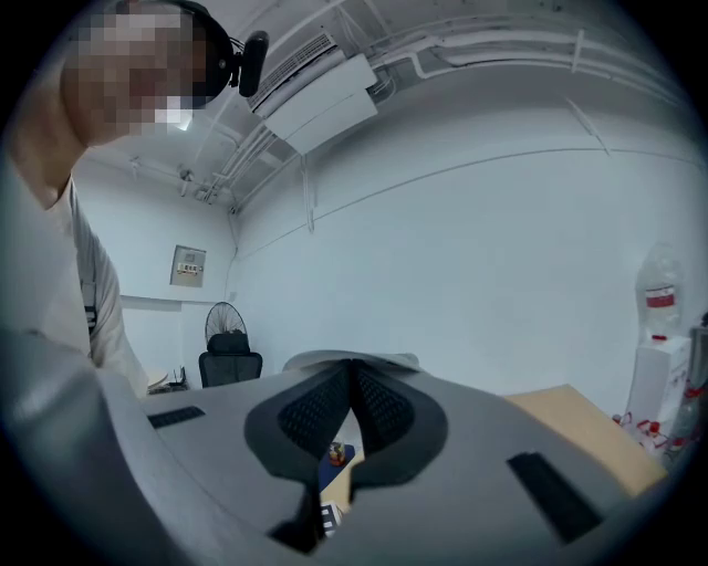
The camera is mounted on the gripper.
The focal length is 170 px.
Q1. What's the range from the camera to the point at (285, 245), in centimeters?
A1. approximately 164.6 centimeters

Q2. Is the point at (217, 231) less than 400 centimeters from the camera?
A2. yes

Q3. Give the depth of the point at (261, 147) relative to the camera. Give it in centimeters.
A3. approximately 146.4 centimeters

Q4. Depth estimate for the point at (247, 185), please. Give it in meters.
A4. approximately 2.070 meters

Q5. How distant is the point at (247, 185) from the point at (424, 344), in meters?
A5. approximately 2.966 meters

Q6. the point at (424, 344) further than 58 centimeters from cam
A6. yes

